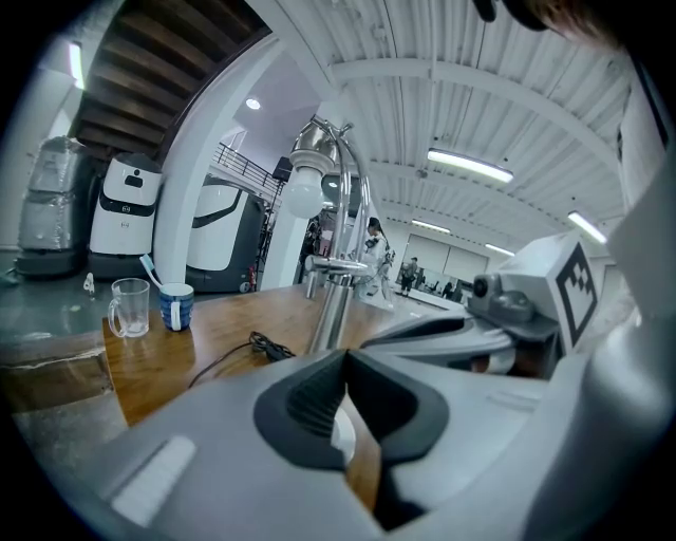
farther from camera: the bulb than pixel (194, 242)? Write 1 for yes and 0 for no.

0

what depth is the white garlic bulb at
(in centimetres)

I can't tell, because I don't see any white garlic bulb.

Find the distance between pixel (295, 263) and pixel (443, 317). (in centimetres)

Approximately 147.2cm

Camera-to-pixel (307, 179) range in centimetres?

Approximately 16.0cm

